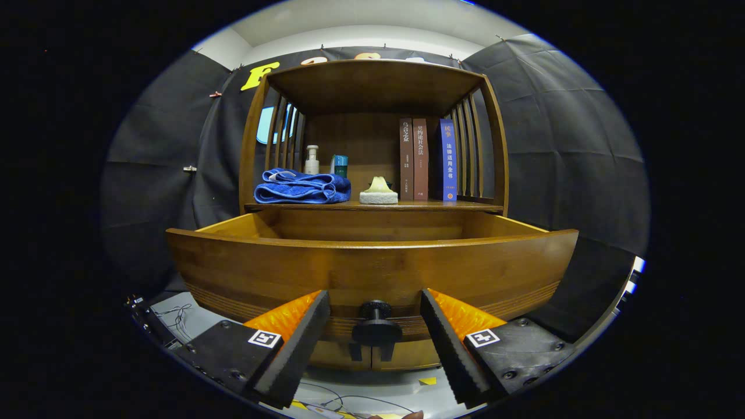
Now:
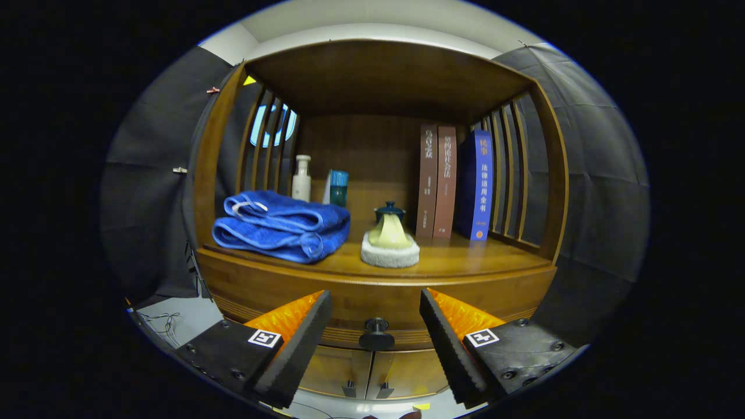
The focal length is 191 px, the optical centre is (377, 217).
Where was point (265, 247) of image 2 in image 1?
[296, 196]
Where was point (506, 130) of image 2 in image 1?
[466, 117]
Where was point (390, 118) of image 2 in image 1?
[378, 114]
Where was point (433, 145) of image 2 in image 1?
[409, 132]
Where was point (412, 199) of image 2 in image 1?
[396, 175]
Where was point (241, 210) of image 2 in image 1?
[276, 177]
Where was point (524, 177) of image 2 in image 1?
[478, 150]
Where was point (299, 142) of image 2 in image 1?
[306, 138]
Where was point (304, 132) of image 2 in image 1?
[309, 129]
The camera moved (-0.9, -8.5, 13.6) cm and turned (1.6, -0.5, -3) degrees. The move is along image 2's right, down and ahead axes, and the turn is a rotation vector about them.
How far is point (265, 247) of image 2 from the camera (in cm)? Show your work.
In image 1: (296, 196)
Lens distortion: too large to triangulate
Depth by eye ≈ 19.9 cm
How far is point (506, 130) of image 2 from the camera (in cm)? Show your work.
In image 1: (466, 117)
Lens distortion: too large to triangulate
Depth by eye ≈ 31.1 cm
